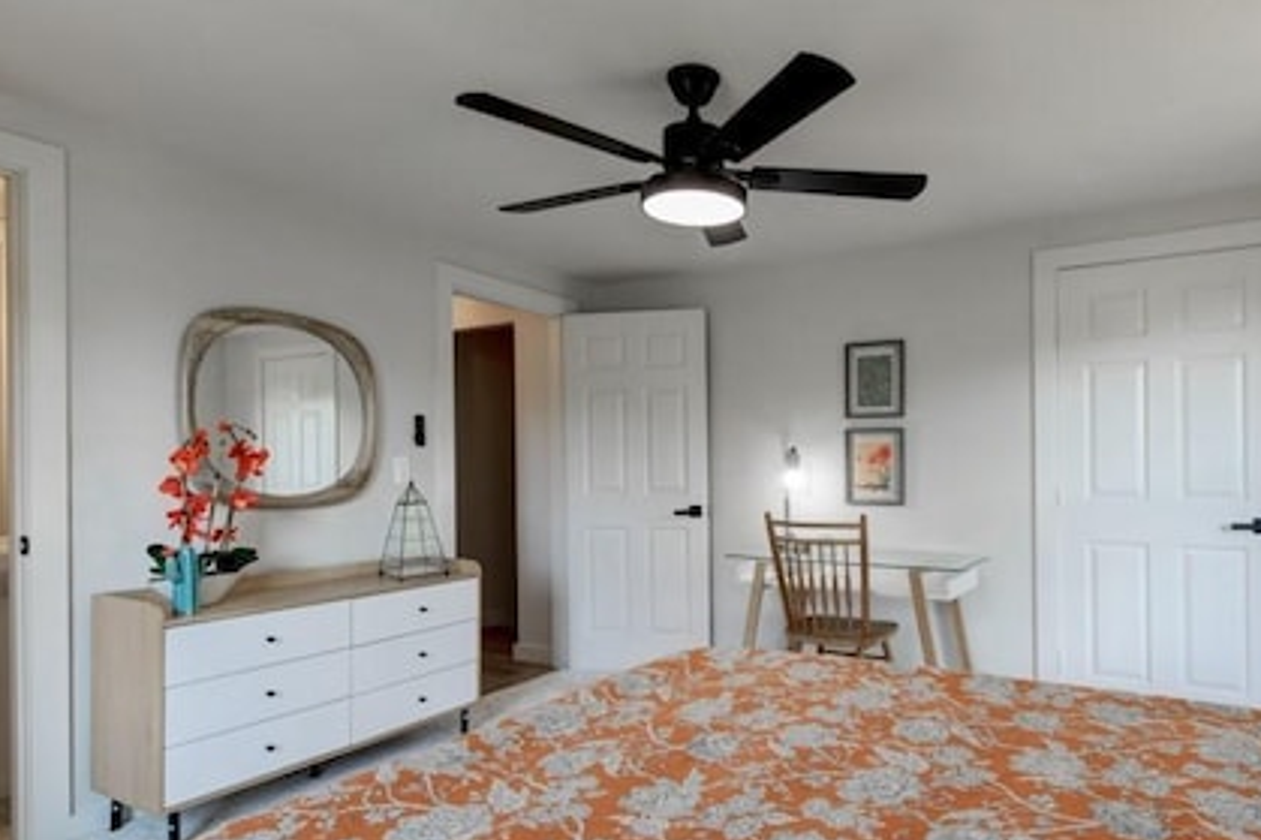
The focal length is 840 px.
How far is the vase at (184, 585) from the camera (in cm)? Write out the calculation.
Endpoints: (181, 545), (184, 618)
True size ≈ 21.6 cm
Apparent size = sqrt((184 - 181)^2 + (618 - 545)^2) = 73 px
Depth = focal length * true size / apparent size = 840 * 21.6 / 73 = 248.5 cm
